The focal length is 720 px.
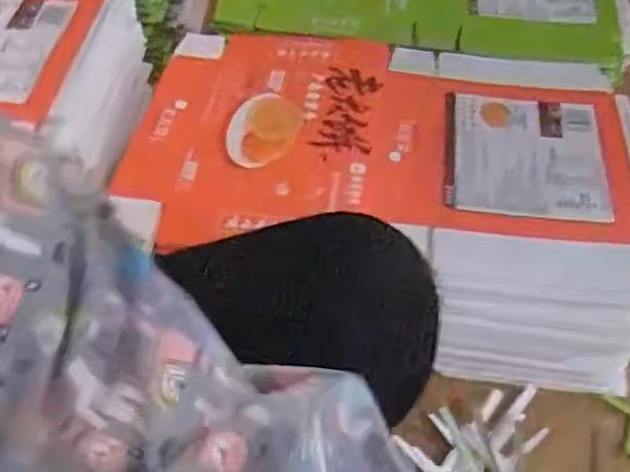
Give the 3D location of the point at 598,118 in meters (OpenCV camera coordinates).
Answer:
(0.273, -0.113, 0.667)

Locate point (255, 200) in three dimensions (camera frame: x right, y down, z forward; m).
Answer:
(-0.050, -0.031, 0.619)

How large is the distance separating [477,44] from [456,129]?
191 millimetres

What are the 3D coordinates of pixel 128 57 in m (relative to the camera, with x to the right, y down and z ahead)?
(-0.206, -0.199, 0.811)

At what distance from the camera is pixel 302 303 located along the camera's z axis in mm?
473

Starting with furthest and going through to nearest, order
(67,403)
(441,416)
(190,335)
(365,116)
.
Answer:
1. (365,116)
2. (441,416)
3. (190,335)
4. (67,403)

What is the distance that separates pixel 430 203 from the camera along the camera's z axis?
60.8 centimetres

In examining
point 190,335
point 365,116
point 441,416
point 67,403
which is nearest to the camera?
point 67,403

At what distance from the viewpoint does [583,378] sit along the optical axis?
0.61 meters

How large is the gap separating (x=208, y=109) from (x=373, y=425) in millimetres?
435

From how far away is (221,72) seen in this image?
2.396ft

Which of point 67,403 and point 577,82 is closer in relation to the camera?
point 67,403

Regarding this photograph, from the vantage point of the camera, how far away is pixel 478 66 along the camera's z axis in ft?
2.42

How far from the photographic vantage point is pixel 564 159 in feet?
2.12

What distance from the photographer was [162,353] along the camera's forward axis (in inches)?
11.81

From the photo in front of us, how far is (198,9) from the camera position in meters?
1.01

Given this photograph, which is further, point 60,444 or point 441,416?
point 441,416

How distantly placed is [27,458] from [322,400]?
0.12 meters

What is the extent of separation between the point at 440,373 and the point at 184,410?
381mm

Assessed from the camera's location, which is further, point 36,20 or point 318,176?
point 36,20

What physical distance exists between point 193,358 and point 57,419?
0.185ft

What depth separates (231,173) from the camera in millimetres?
634

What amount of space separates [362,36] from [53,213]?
0.61m
